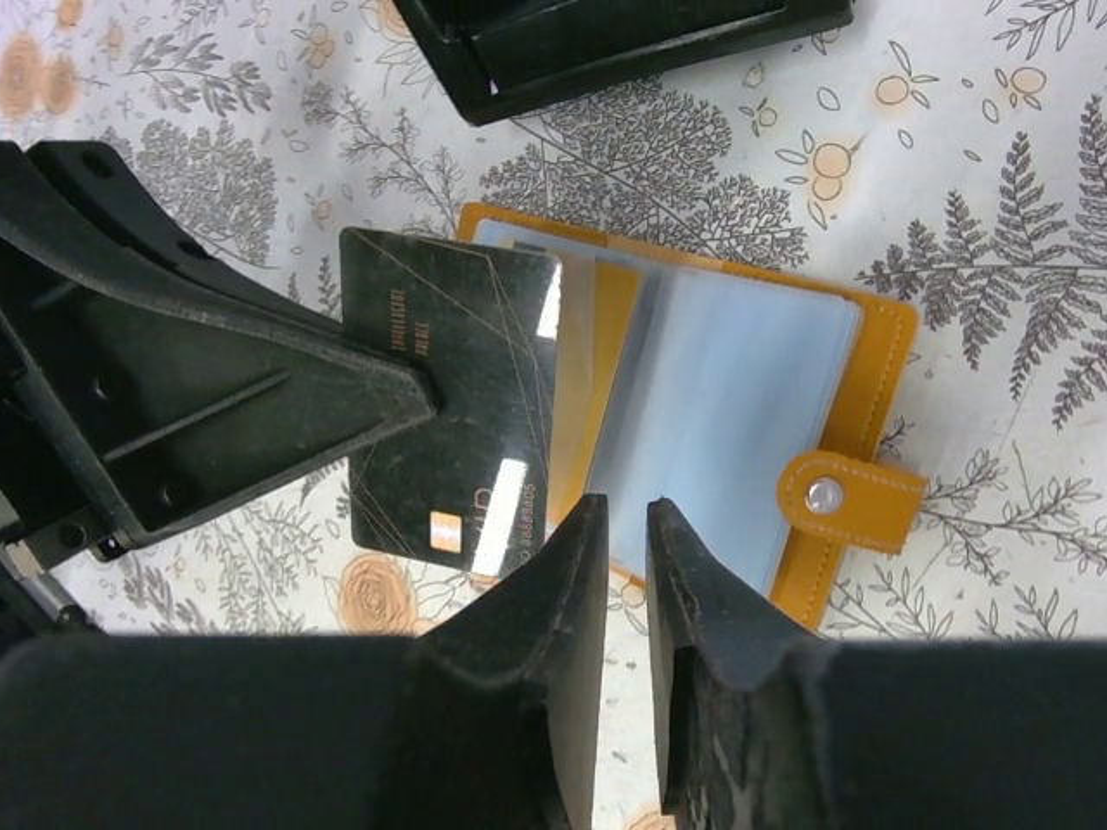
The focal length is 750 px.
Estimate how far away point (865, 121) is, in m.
0.211
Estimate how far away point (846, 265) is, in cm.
21.4
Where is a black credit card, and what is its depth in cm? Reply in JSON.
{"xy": [452, 407], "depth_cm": 17.9}
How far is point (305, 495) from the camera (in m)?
0.310
